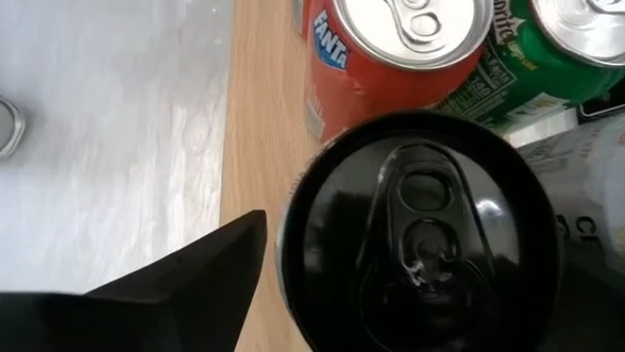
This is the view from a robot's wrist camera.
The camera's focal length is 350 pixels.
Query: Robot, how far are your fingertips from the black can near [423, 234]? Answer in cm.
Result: Around 3.2 centimeters to the black can near [423, 234].
